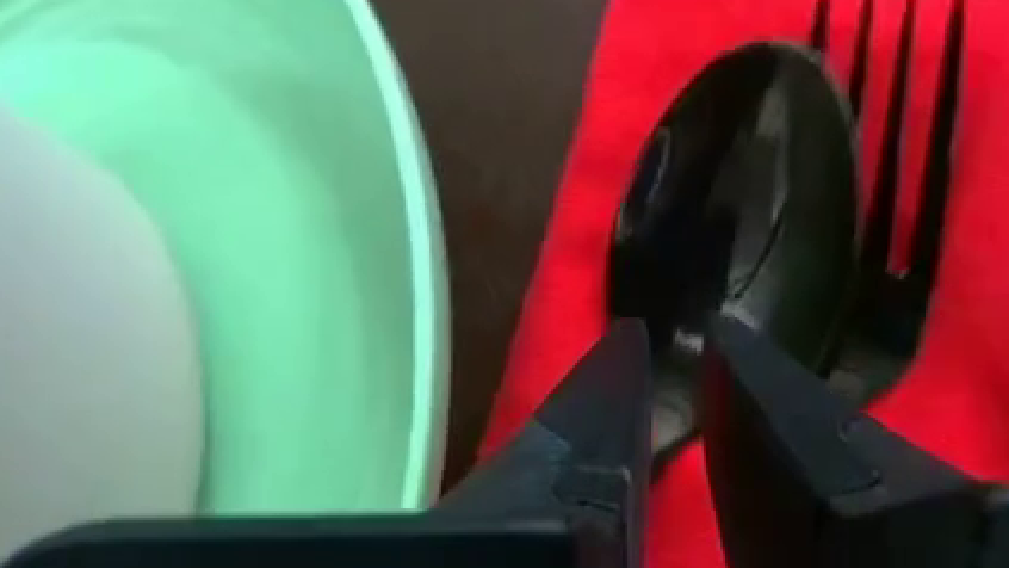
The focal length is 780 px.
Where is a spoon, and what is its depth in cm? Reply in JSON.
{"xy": [733, 247], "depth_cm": 12.0}
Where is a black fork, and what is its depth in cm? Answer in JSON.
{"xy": [886, 320], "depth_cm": 12.1}
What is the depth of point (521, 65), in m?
0.165
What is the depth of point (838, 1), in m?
0.130
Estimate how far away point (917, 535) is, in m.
0.046
